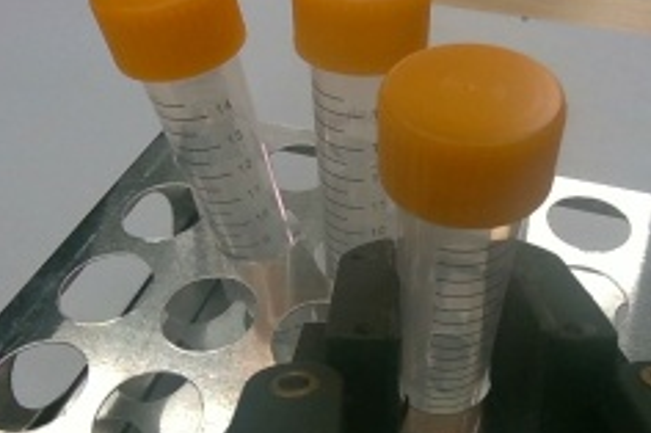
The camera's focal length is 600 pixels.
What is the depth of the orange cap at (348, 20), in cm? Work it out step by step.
Actual span ≈ 1.9 cm
Opposite edges: (296, 20), (428, 20)
Apparent span = 428 - 296 = 132 px
Distance = focal length * actual span / apparent span = 600 * 1.9 / 132 = 8.6 cm
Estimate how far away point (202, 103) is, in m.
0.10
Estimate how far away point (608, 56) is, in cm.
32.2
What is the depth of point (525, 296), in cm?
8.6
